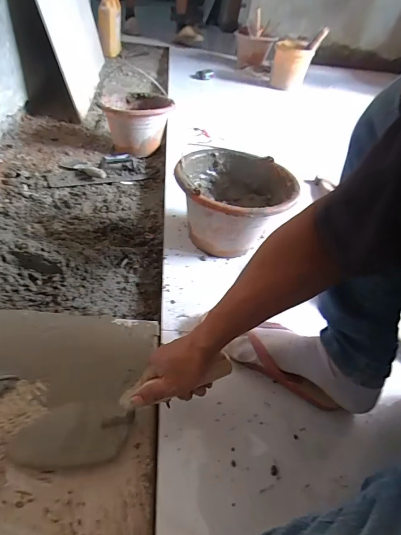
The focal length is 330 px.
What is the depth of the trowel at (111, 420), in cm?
44.3
